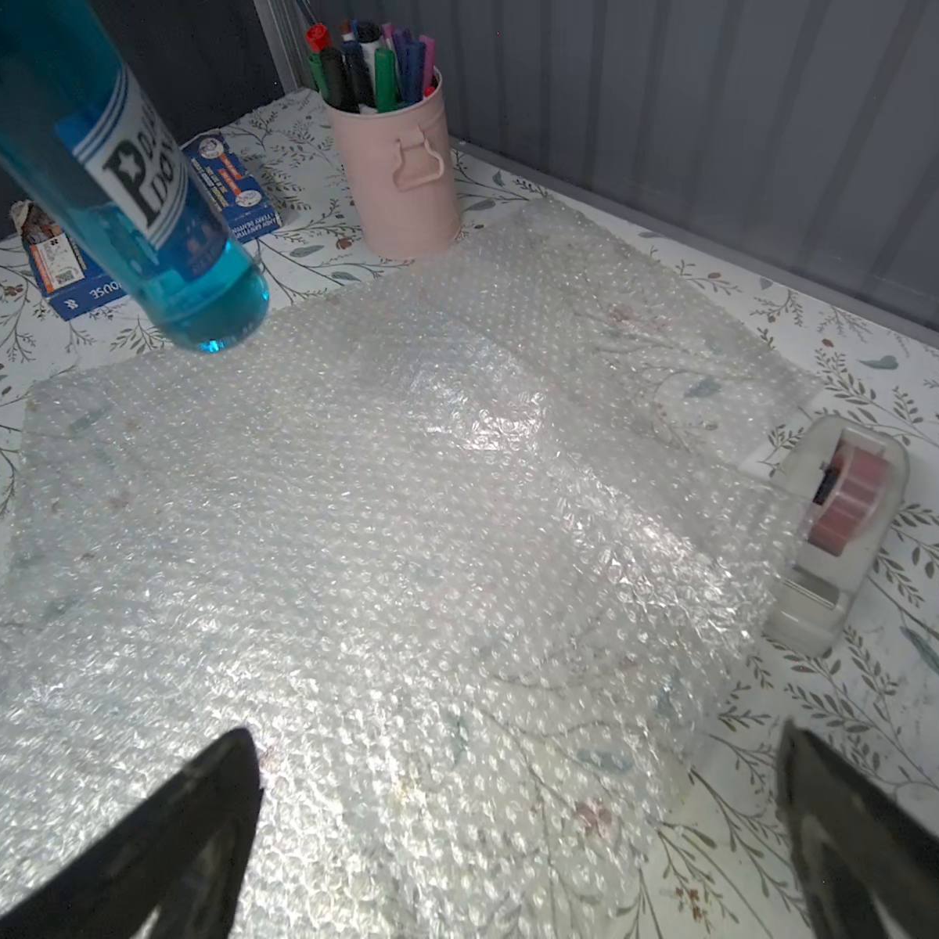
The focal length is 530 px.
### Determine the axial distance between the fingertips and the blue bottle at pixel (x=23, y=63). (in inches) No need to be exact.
5 inches.

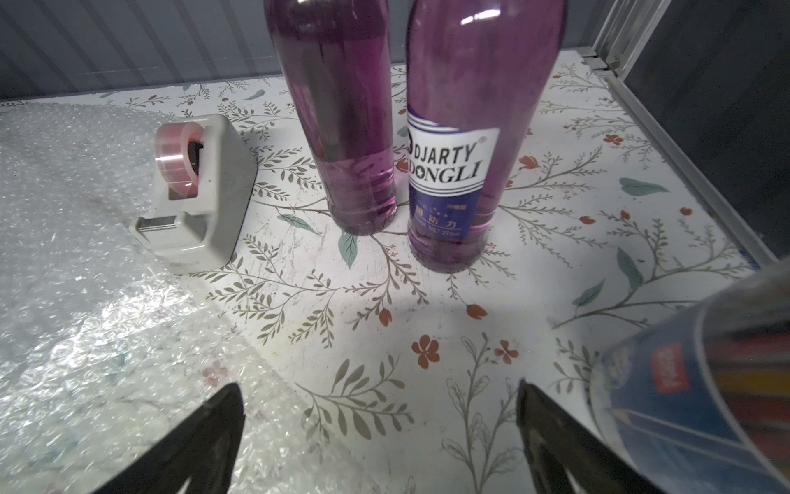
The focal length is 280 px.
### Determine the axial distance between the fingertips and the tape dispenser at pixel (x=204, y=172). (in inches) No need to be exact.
6 inches.

